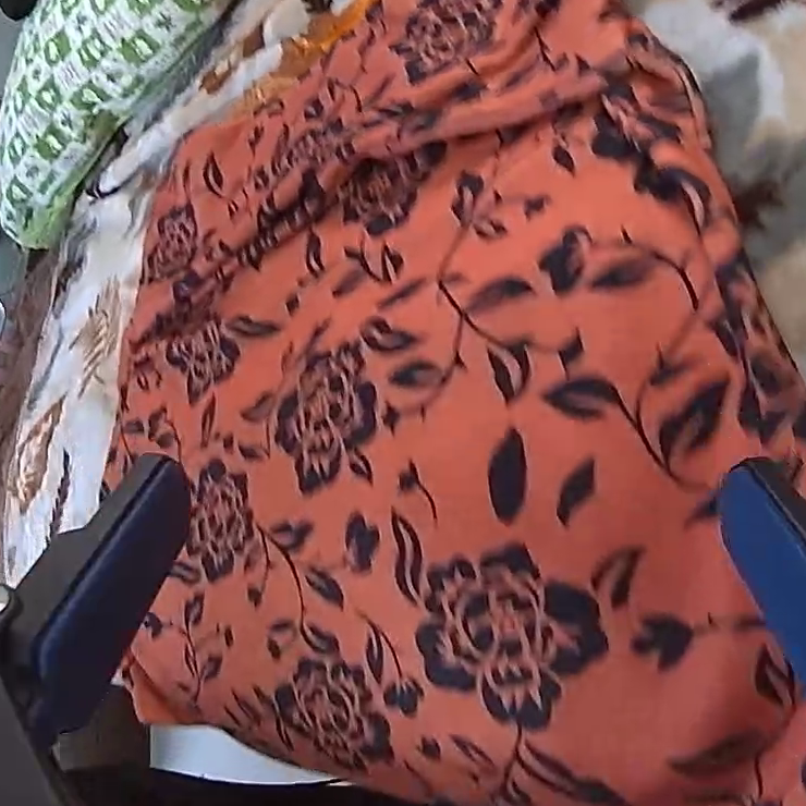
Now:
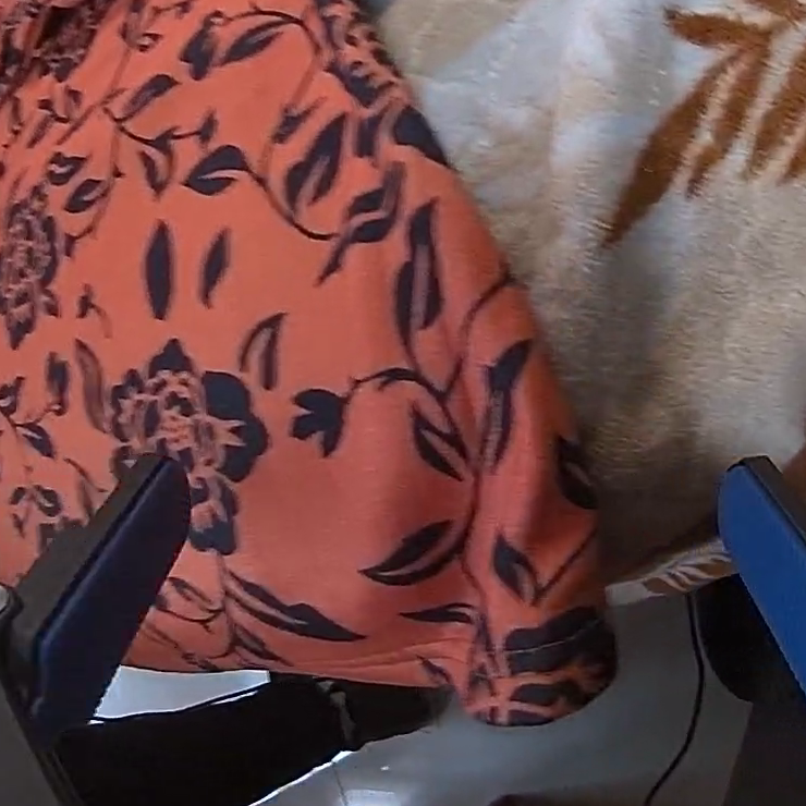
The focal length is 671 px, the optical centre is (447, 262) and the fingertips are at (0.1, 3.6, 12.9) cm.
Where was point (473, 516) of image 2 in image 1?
[781, 732]
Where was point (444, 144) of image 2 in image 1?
out of view
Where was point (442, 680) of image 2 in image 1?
out of view
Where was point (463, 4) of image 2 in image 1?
out of view
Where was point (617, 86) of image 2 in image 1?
out of view
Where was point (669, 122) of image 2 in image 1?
out of view
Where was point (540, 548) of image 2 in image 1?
out of view
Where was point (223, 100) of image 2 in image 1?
[591, 326]
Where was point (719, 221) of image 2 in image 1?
out of view
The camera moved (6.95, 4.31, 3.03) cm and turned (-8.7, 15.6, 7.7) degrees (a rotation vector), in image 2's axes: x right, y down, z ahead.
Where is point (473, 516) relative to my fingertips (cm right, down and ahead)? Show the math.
In image 1: (781, 732)
Lens distortion: too large to triangulate
Depth ≈ 17.0 cm
Right of the camera ≈ 0.7 cm
Down from the camera ≈ 6.8 cm
From the fingertips = (right, down, depth) − fingertips = (0.7, 6.8, 17.0) − (0.1, 3.6, 12.9) = (0.6, 3.2, 4.1) cm
Is that point where the fingertips would close? no
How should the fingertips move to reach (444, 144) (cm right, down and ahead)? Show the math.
In image 1: out of view, so can't triangulate
Depth ≈ 19.6 cm
Right of the camera = (x − centre x) × depth ÷ focal length = (444 − 447) × 19.6 ÷ 671 = -0.1 cm
Down from the camera = (y − centre y) × depth ÷ focal length = (144 − 262) × 19.6 ÷ 671 = -3.4 cm
From the fingertips = (right, down, depth) − fingertips = (-0.1, -3.4, 19.6) − (0.1, 3.6, 12.9) = (-0.2, -7.0, 6.7) cm
Is that point where the fingertips would close? no
